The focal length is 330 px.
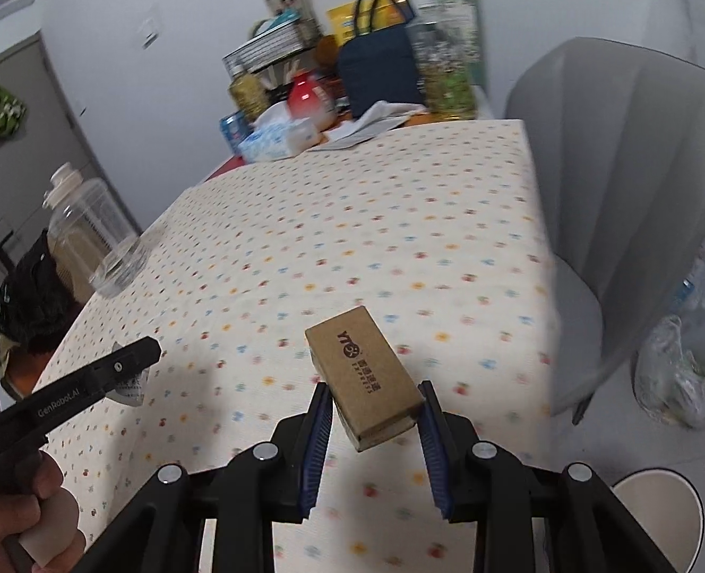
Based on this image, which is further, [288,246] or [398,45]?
[398,45]

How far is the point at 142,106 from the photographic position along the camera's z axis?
41.02 inches

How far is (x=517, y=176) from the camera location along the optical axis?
1.014ft

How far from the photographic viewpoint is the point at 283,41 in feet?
2.218

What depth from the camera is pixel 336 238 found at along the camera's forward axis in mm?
310

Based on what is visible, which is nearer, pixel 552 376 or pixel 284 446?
pixel 284 446

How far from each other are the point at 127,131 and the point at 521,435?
176.5cm

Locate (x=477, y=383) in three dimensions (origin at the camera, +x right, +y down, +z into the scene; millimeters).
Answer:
(69, 53, 165)

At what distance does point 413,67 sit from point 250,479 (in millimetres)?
628

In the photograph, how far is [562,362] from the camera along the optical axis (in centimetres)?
42.9

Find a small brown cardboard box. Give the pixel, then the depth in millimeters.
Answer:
[364, 375], 112 millimeters

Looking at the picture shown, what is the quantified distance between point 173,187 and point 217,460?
1.505 metres

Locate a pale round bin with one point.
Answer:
(659, 515)

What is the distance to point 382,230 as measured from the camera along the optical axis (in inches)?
11.69

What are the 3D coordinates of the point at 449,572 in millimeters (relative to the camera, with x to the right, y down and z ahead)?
(41, 127, 98)

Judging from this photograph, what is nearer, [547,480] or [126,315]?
[547,480]

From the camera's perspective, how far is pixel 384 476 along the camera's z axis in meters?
0.144

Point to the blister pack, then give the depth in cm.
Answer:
[130,391], 16.7 cm

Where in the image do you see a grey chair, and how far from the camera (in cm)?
(621,197), 37.9 cm

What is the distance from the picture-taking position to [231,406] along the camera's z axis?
0.206m

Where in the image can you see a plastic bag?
[685,373]

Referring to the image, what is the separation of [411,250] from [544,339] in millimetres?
128
